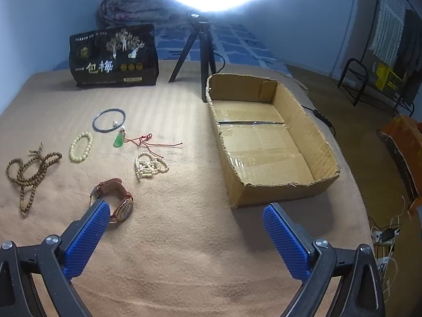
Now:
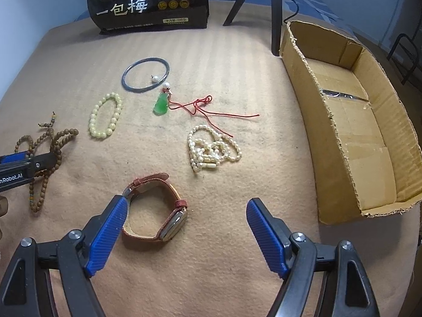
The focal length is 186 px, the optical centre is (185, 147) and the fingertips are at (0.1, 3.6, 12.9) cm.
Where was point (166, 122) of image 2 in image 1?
[121, 151]
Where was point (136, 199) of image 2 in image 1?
[101, 197]
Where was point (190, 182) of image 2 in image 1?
[136, 185]
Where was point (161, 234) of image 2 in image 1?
[115, 212]
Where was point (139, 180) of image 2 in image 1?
[102, 182]
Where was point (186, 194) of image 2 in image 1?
[133, 193]
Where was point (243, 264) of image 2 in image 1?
[174, 236]
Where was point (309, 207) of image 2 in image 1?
[221, 198]
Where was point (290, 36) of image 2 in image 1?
[207, 87]
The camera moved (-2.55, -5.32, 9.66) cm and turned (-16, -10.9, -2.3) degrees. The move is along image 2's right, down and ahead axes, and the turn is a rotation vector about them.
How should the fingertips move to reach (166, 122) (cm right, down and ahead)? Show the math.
Same point in image 1: (121, 151)
Lens distortion: small
With the camera's turn undone = (121, 151) rotated by (16, 10.9, 2.3) degrees = (158, 97)
Shift in y = 97 - 122 = -25 px
Pixels from centre = 97 - 147 = -50 px
Depth = (focal length × move down - pixels from centre × move ahead) / shift = (186 × (-5.32) - (-50) × 9.66) / (-25) = (-989.52 - (-483)) / (-25) = -506.52 / (-25) = 20.3 cm
Right of the camera = (x - centre x) × depth / focal length = (166 - 185) × 20.3 / 186 = -2.1 cm
Down from the camera = (y - centre y) × depth / focal length = (122 - 147) × 20.3 / 186 = -2.7 cm
Offset = (right, down, depth) - fingertips = (-2.1, -2.7, 20.3) - (0.1, 3.6, 12.9) = (-2.2, -6.3, 7.4) cm
Between the fingers? no
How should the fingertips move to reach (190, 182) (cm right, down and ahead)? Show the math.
Same point in image 1: (136, 185)
Lens distortion: small
With the camera's turn undone = (136, 185) rotated by (16, 10.9, 2.3) degrees = (173, 131)
Shift in y = 131 - 182 = -51 px
Pixels from centre = 131 - 147 = -16 px
Depth = (focal length × move down - pixels from centre × move ahead) / shift = (186 × (-5.32) - (-16) × 9.66) / (-51) = (-989.52 - (-154.56)) / (-51) = -834.96 / (-51) = 16.4 cm
Right of the camera = (x - centre x) × depth / focal length = (190 - 185) × 16.4 / 186 = 0.4 cm
Down from the camera = (y - centre y) × depth / focal length = (182 - 147) × 16.4 / 186 = 3.1 cm
Offset = (right, down, depth) - fingertips = (0.4, 3.1, 16.4) - (0.1, 3.6, 12.9) = (0.3, -0.5, 3.5) cm
Between the fingers? no
